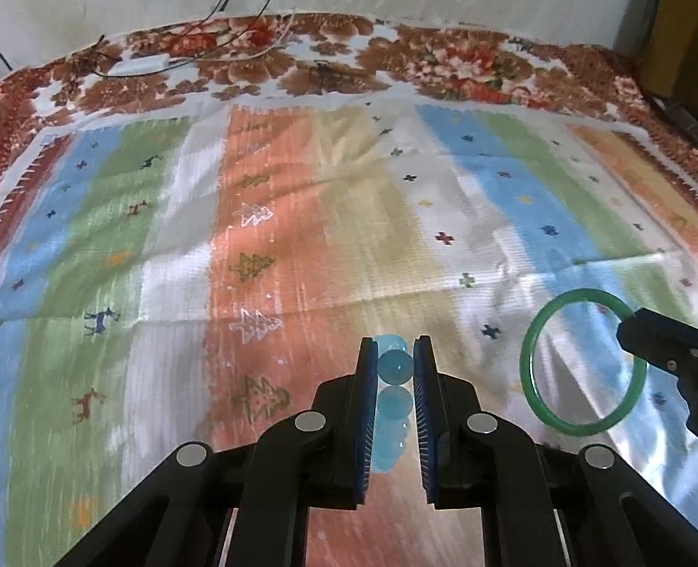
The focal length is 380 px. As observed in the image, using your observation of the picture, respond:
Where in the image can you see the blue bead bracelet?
(392,407)

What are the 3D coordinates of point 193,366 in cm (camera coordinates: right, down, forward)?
(-11.8, 6.3, 26.8)

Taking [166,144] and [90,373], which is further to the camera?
[166,144]

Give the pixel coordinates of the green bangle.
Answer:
(531, 344)

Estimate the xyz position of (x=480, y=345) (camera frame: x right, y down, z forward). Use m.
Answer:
(0.106, 0.052, 0.297)

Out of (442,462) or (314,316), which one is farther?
(314,316)

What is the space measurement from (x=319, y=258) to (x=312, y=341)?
0.293 feet

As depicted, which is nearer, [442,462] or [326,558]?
[442,462]

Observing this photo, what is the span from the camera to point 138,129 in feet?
1.650

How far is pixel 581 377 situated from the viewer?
27.5cm

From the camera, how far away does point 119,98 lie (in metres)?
0.579

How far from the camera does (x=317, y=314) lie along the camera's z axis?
311 mm

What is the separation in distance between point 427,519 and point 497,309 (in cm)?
19.2

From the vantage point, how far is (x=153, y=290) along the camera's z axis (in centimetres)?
31.1

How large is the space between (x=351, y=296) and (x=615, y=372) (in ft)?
0.819

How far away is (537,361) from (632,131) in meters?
0.817

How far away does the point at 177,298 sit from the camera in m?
0.309

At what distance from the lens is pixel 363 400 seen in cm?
8.5

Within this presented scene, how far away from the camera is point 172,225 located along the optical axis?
0.370 metres

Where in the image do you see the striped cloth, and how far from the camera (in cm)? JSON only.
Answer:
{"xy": [276, 233], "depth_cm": 37.2}
